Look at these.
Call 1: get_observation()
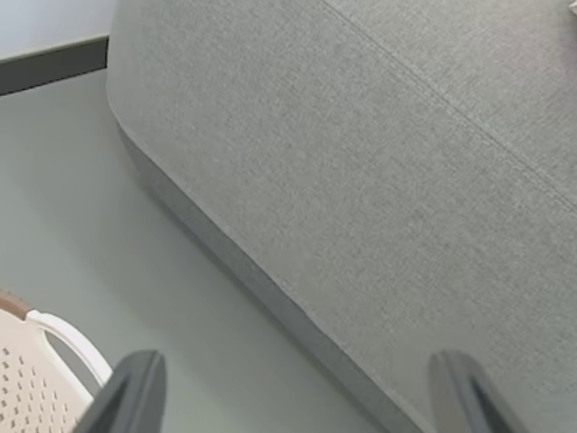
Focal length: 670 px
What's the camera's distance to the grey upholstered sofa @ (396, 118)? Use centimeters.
~45.9 centimeters

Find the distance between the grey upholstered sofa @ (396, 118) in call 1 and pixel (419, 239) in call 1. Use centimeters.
~8.4 centimeters

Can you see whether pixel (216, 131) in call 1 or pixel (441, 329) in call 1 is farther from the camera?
Pixel (216, 131) in call 1

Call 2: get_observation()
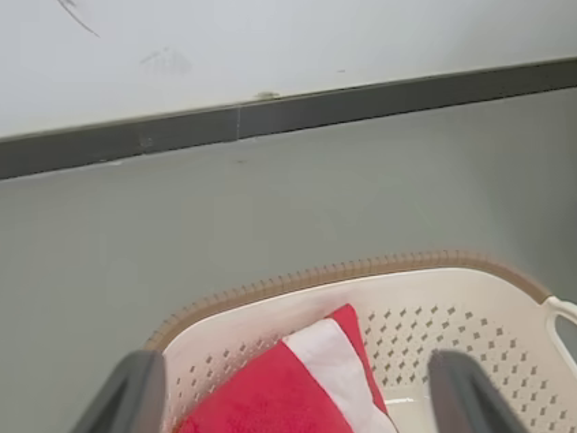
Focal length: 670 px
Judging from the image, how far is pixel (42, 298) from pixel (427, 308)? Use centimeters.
~34.4 centimeters

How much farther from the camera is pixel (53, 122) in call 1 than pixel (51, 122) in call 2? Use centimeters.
14.2 centimeters

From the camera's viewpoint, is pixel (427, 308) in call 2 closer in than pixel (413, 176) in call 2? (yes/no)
Yes

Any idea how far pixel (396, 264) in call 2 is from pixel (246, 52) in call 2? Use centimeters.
~34.2 centimeters

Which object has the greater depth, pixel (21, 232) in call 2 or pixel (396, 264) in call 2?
Pixel (21, 232) in call 2

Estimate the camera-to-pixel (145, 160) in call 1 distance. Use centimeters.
~69.1 centimeters

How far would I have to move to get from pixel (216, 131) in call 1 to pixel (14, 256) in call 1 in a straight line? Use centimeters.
~26.2 centimeters

